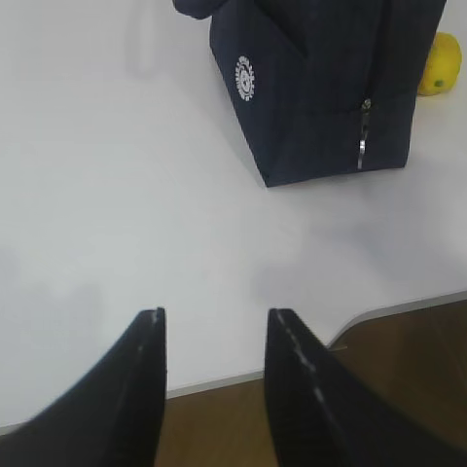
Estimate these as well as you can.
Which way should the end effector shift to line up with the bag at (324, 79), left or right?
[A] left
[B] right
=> B
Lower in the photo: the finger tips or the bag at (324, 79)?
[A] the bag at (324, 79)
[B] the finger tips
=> B
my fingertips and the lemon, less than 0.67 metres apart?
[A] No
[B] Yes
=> B
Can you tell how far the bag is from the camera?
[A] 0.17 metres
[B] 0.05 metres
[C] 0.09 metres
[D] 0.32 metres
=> D
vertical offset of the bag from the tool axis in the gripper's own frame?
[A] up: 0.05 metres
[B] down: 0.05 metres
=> A
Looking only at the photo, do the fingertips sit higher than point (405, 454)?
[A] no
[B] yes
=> B
